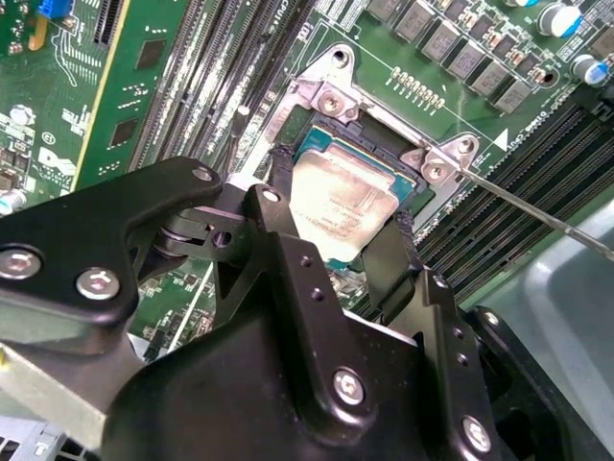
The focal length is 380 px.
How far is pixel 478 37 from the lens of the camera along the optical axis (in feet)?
0.386

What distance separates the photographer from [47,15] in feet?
0.382

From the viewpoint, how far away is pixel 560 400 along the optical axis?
0.295 ft

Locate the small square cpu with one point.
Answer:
[340, 206]

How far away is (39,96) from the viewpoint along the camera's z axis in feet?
0.466

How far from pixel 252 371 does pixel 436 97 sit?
11.0 centimetres

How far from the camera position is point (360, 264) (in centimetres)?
17.3

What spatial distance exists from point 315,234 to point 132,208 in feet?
0.278

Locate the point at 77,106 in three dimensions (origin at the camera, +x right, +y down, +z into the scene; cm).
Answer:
(-8.7, -4.7, 14.3)

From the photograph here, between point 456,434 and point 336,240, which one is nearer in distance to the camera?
point 456,434

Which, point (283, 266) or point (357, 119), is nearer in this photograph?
point (283, 266)

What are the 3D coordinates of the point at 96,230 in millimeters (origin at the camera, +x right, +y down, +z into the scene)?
(-39, 0, 71)

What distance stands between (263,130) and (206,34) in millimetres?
36

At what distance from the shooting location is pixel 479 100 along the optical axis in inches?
5.13

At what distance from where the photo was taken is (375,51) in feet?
0.407

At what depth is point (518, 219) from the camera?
15.3 centimetres

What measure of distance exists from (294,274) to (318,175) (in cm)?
7.0

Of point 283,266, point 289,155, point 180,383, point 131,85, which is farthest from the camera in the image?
point 289,155

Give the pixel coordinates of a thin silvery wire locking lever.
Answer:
(537, 211)
